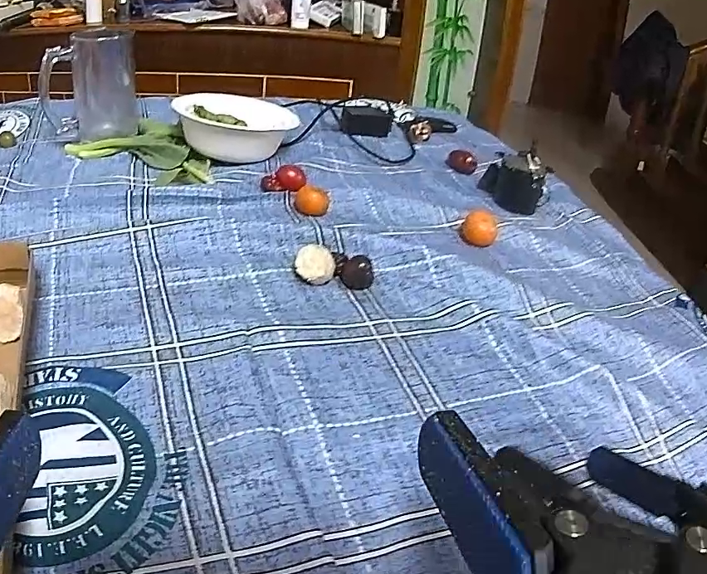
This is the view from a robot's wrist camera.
| the orange at column 480, row 227 depth from viewpoint | 0.487 m |
| the point at column 617, row 443 depth value | 0.310 m |
| farthest of the red fruit at column 289, row 177 and the round blue-green emblem at column 75, row 465 | the red fruit |
| camera range to the point at column 187, row 282 | 0.371 m |
| 3D distance between the pale ball at column 314, row 262 and the round blue-green emblem at column 75, row 465 | 0.226 m |
| proximity winner the blue plaid cloth at column 316, row 395 vs the dark plum-like fruit at column 358, row 270 | the blue plaid cloth |
